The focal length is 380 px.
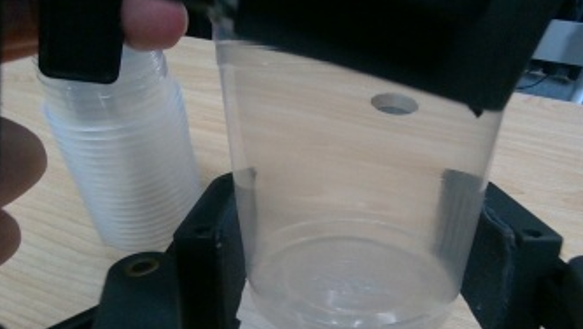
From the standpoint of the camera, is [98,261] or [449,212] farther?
[98,261]

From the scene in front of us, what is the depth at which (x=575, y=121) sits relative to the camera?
0.375m

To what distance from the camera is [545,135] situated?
0.353 metres

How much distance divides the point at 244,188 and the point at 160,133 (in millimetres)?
136

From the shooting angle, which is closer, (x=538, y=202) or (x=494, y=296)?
(x=494, y=296)

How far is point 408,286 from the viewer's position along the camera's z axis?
3.26 inches

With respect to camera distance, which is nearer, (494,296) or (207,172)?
(494,296)

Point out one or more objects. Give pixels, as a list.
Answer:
- single clear plastic cup (359, 226)

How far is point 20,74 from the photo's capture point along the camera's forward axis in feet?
1.508

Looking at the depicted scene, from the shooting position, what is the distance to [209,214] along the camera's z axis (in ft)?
0.282

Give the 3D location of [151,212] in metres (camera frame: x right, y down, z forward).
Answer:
(-0.082, 0.028, 0.225)

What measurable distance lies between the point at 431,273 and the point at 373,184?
0.028 metres

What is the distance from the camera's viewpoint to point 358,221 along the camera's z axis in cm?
7.7

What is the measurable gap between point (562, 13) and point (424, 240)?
85.19 inches

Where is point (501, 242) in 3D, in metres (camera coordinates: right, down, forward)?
(0.045, 0.017, 0.078)

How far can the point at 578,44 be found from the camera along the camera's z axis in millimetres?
1381

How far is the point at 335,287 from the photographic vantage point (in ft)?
0.272

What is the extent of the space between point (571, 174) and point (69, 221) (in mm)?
390
